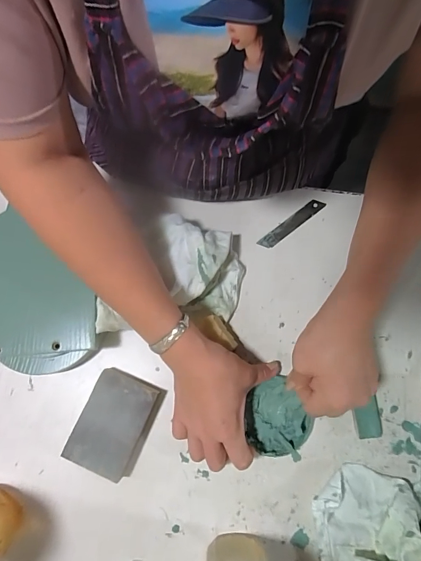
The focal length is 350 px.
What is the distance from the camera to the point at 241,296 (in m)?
0.424

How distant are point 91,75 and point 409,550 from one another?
0.477 m

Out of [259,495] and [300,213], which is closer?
[259,495]

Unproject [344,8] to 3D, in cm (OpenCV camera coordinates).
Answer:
(7.4, -14.9, 18.9)

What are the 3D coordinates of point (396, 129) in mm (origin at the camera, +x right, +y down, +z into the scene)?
(162, -132, 301)

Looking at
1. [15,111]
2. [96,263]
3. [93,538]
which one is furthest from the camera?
[93,538]

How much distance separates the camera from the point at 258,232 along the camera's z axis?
444mm

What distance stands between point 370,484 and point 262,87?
1.314ft

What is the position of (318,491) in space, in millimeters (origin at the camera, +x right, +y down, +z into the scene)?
(116, 227, 371)

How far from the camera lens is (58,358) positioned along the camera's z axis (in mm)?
393

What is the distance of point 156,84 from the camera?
222 millimetres

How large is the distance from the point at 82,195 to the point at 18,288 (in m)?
0.191

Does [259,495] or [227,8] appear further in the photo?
[259,495]

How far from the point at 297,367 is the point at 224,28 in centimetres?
27.5

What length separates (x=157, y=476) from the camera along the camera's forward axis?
38.4cm

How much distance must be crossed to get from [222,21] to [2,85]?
143 mm

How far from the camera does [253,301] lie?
425 millimetres

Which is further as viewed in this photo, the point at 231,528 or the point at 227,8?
the point at 231,528

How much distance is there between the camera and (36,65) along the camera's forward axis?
22.2 centimetres

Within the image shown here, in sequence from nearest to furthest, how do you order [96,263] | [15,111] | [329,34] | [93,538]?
[329,34]
[15,111]
[96,263]
[93,538]

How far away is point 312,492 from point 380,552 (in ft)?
0.267

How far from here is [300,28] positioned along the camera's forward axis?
0.210 m

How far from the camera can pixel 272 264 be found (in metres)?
0.436
